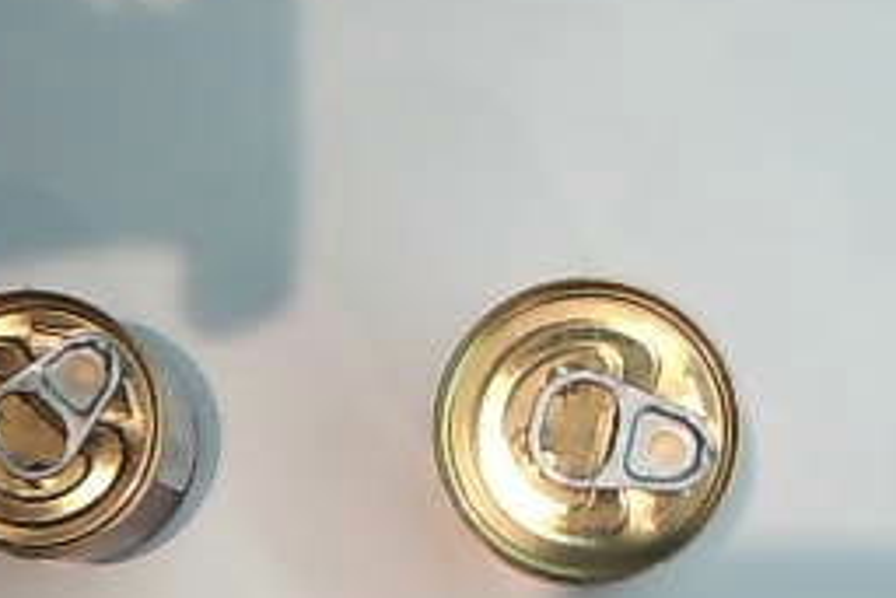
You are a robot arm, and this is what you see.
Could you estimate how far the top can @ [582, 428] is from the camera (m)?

About 0.281 meters from the camera.

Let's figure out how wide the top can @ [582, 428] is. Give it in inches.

Looks like 2.1 inches.

